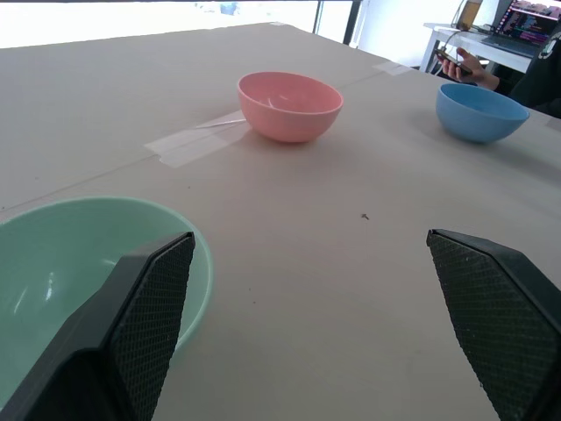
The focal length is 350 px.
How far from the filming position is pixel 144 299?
0.223ft

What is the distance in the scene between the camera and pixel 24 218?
0.21 meters

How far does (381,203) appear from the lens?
1.177 ft

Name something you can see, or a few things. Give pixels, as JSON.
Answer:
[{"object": "pink bowl", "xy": [289, 106]}]

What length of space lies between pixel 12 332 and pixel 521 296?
0.24m

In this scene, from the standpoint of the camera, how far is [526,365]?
6.4 centimetres

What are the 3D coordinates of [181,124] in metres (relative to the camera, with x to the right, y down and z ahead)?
(-0.125, -0.109, 0.430)

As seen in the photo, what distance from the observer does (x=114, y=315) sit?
0.06 meters

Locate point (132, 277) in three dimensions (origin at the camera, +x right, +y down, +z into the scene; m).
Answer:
(-0.030, 0.013, 0.069)

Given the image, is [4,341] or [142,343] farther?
[4,341]

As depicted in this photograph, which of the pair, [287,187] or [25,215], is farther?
[287,187]

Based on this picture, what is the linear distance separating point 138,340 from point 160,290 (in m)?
0.01

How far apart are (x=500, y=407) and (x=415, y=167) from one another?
1.291ft

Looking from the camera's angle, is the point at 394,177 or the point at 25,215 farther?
the point at 394,177

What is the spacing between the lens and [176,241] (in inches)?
3.65

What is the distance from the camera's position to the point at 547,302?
0.205ft

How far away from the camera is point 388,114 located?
55.3cm

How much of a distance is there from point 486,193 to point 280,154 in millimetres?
251
